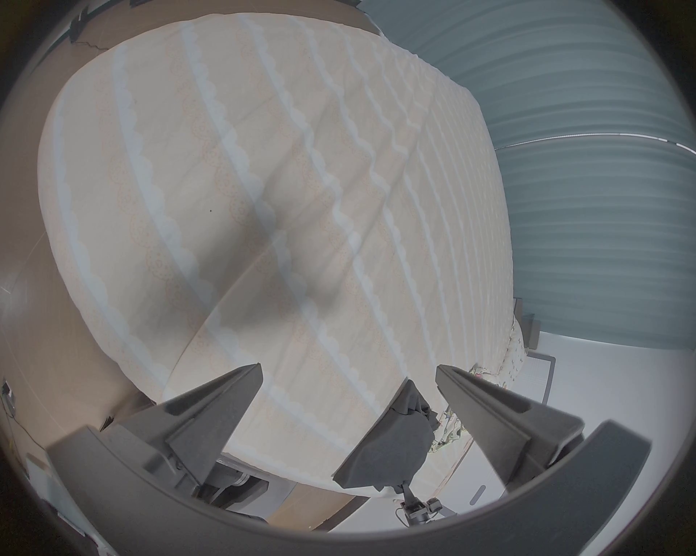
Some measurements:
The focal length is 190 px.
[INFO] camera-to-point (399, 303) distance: 26.1 cm
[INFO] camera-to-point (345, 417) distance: 21.9 cm
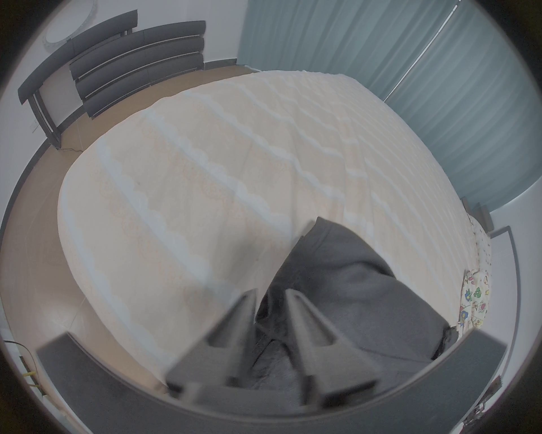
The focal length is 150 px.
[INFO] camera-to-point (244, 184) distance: 14.2 cm
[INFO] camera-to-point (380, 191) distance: 20.3 cm
